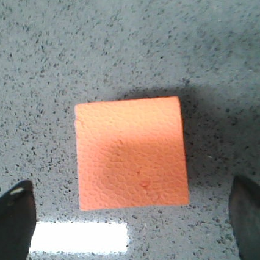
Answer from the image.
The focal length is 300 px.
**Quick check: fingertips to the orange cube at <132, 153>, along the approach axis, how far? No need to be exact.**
Still 5 centimetres.

